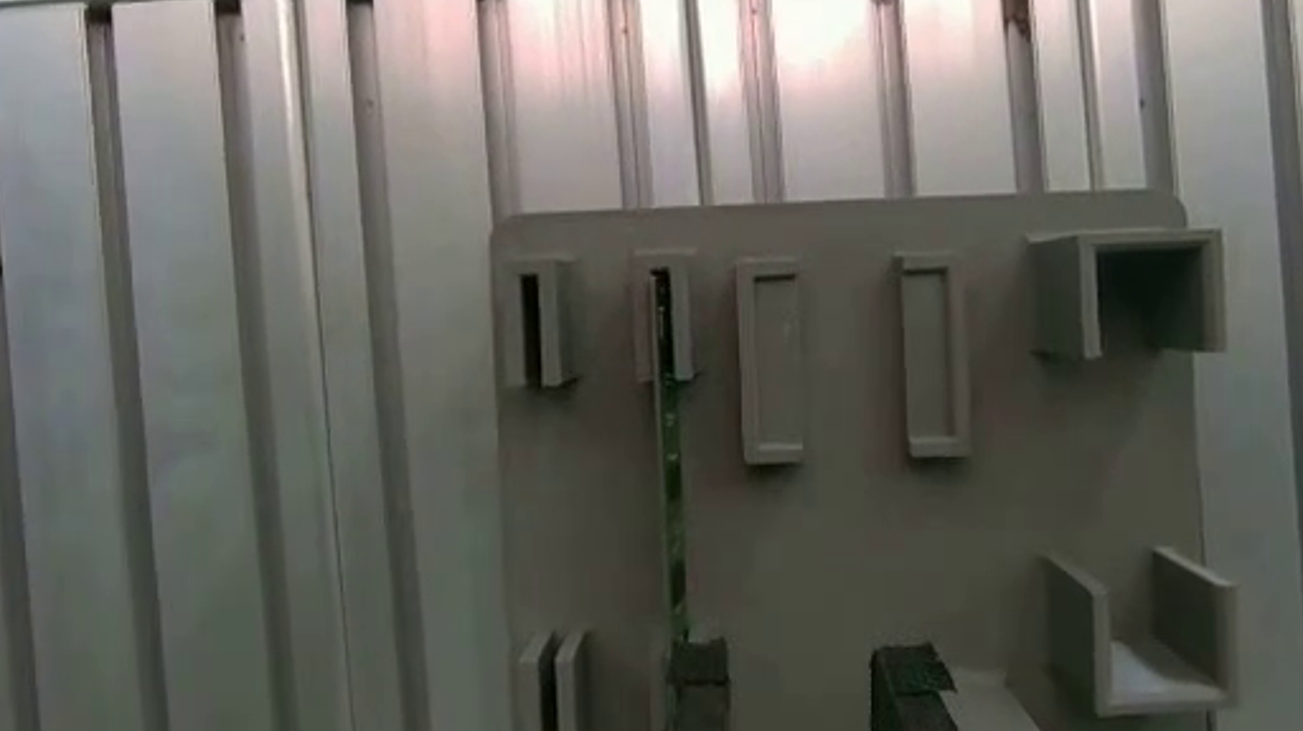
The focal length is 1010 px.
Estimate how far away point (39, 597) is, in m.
0.300
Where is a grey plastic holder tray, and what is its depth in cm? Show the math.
Pixel: (935, 402)
Edges: (506, 560), (1199, 535)
Size in the image = √((1199 − 506)² + (560 − 535)²) = 693 px
Physical size ≈ 20.5 cm
Depth = focal length × physical size ÷ size in the image = 1010 × 20.5 ÷ 693 = 29.9 cm
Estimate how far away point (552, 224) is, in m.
0.296
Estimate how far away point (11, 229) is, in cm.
30.1
